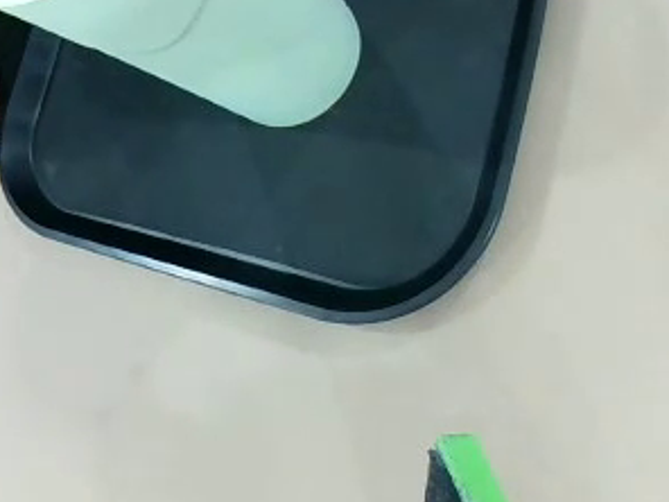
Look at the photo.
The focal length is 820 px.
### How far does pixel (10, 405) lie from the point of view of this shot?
Approximately 38 centimetres.

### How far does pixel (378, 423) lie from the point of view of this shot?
Approximately 31 centimetres.

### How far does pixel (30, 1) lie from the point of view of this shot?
Approximately 20 centimetres.

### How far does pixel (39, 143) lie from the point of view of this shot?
Approximately 40 centimetres.

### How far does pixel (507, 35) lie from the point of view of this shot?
Approximately 31 centimetres.

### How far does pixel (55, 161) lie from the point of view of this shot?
Approximately 39 centimetres.

